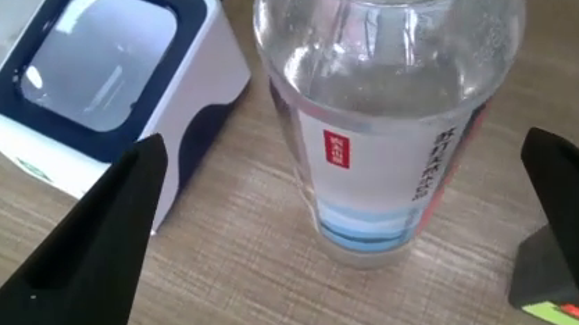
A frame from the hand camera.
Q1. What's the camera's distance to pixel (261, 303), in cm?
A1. Depth: 24 cm.

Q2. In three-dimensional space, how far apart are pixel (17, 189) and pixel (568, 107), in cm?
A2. About 33 cm.

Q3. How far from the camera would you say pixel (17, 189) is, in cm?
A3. It's roughly 27 cm from the lens.

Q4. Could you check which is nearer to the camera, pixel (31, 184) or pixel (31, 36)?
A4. Pixel (31, 36).

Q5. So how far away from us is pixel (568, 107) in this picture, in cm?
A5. Around 26 cm.

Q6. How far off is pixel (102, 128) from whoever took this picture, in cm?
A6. 22 cm or so.

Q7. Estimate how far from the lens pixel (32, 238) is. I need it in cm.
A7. 26 cm.

